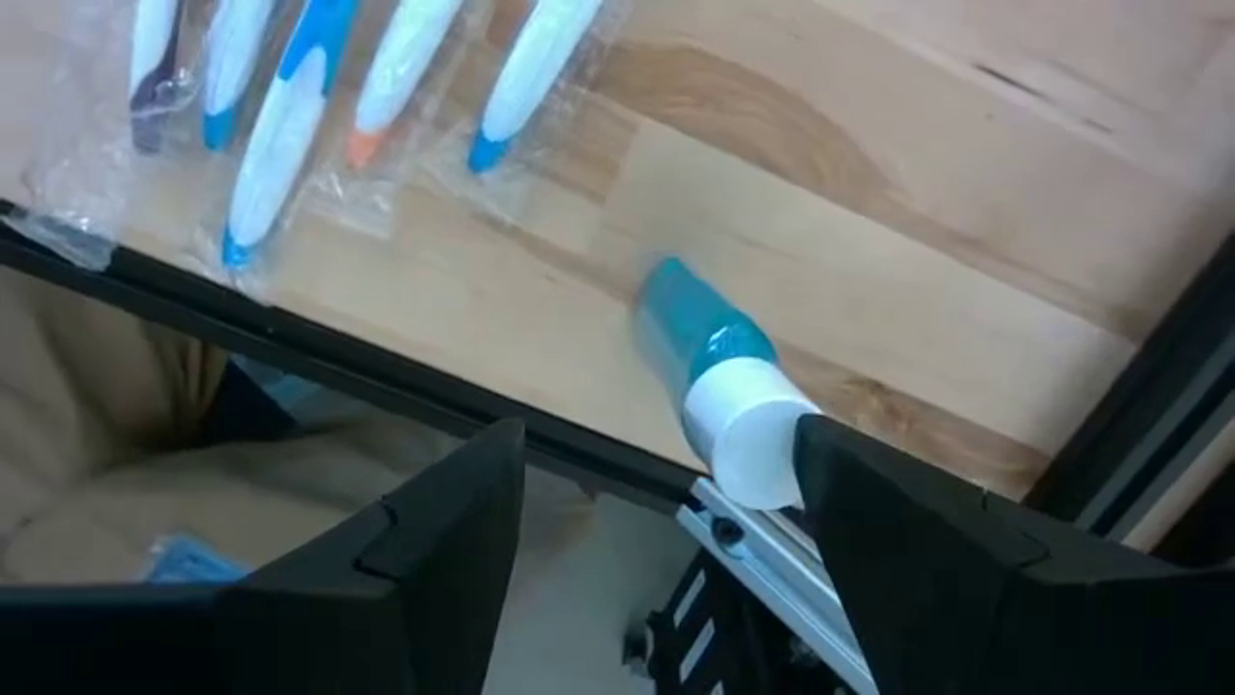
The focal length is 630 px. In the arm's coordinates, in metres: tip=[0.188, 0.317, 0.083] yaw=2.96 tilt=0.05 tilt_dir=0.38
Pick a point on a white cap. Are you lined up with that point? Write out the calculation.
White cap: at (724, 387)
Spot straight below the gripper: (667, 360)
Gap right in the picture ~ 0.010 m
Gap up in the picture ~ 0.004 m
Picture right, in the arm's axes = (cos(yaw), sin(yaw)) = (cos(2.96), sin(2.96)) = (-0.984, 0.181)
Picture up, in the arm's axes = (-sin(yaw), cos(yaw)) = (-0.181, -0.984)
Move = gap right * picture right + gap up * picture up = 0.010 * (-0.984, 0.181) + 0.004 * (-0.181, -0.984) = (-0.011, -0.002) m
New position = tip + move = (0.188, 0.317) + (-0.011, -0.002) = (0.177, 0.315) m
Distance to move = sqrt((-0.011)**2 + (-0.002)**2) = 0.011 m
Lined up (within 0.02 m)? 0.011 < 0.02, so yes
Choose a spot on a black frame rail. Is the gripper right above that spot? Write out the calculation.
Black frame rail: at (348, 367)
Spot straight below the gripper: (667, 360)
Gap right in the picture ~ -0.103 m
Gap up in the picture ~ -0.029 m
Picture right, in the arm's axes = (cos(yaw), sin(yaw)) = (cos(2.96), sin(2.96)) = (-0.984, 0.181)
Picture up, in the arm's axes = (-sin(yaw), cos(yaw)) = (-0.181, -0.984)
Move = gap right * picture right + gap up * picture up = -0.103 * (-0.984, 0.181) + (-0.029) * (-0.181, -0.984) = (0.107, 0.010) m
New position = tip + move = (0.188, 0.317) + (0.107, 0.010) = (0.295, 0.327) m
Distance to move = sqrt(0.107**2 + 0.010**2) = 0.107 m
Lined up (within 0.02 m)? 0.107 >= 0.02, so no
